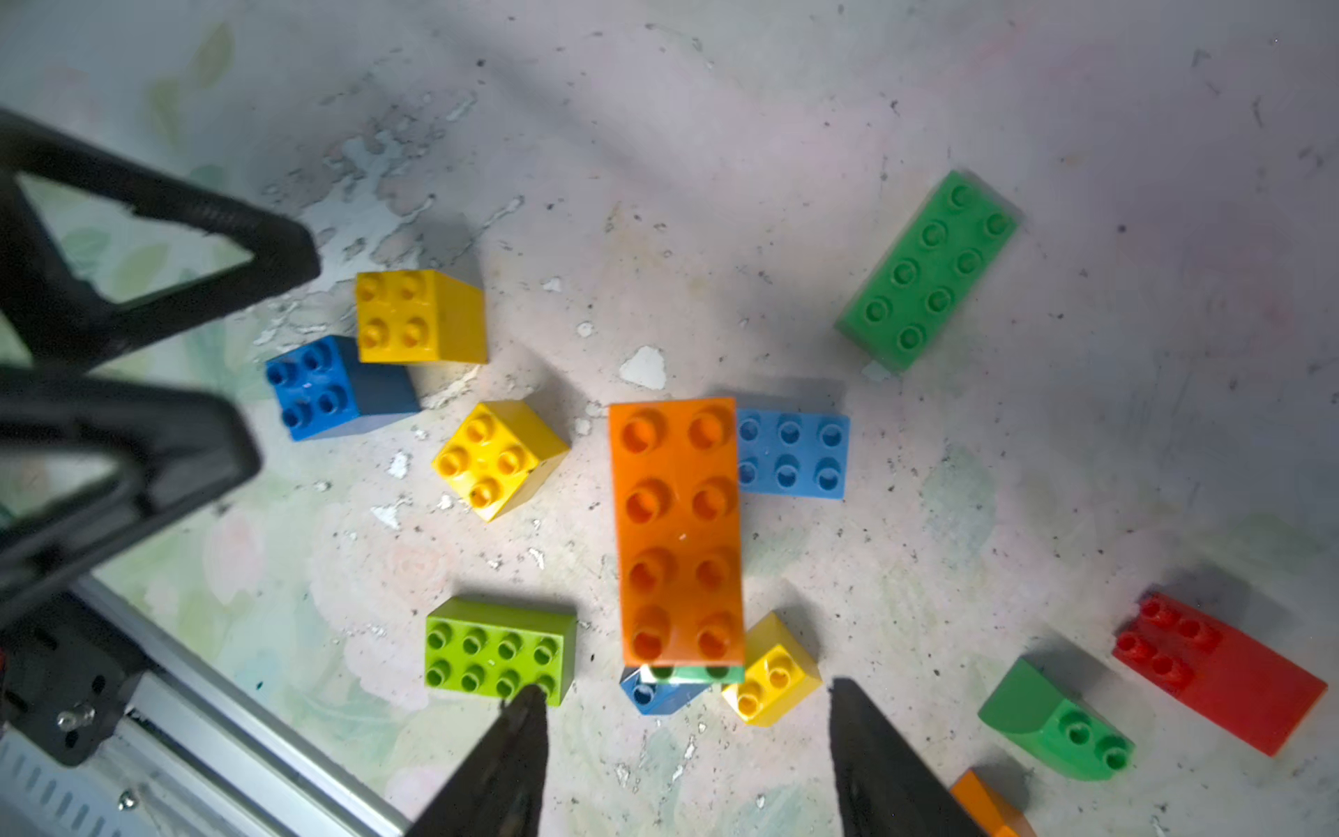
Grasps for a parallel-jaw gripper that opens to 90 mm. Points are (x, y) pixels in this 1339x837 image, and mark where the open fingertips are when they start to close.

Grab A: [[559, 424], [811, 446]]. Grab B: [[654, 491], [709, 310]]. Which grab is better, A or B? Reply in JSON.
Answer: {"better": "A", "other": "finger_hits_object"}

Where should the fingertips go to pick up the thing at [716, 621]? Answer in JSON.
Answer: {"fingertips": [[597, 511], [773, 505]]}

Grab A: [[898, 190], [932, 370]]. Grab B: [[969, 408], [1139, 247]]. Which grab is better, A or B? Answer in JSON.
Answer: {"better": "A", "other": "misses"}

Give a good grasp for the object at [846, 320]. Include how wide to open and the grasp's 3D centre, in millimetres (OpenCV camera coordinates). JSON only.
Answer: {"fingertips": [[860, 239], [966, 326]], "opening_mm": 55, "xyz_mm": [98, -59, 196]}

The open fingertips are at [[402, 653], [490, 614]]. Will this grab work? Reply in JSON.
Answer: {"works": false, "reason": "finger_hits_object"}

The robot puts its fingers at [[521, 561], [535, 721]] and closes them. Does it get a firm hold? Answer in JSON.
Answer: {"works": true}

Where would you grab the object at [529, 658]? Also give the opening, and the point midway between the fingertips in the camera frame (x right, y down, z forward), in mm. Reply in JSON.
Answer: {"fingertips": [[504, 700], [510, 585]], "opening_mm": 53, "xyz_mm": [-81, 93, 224]}

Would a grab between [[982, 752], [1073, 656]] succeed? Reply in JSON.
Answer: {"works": true}

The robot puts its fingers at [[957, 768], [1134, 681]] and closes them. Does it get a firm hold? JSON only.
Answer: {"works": false, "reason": "blocked"}

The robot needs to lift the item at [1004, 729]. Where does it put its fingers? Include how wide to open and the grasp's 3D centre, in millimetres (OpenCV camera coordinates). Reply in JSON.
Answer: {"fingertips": [[978, 739], [1093, 679]], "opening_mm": 53, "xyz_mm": [154, 110, 202]}

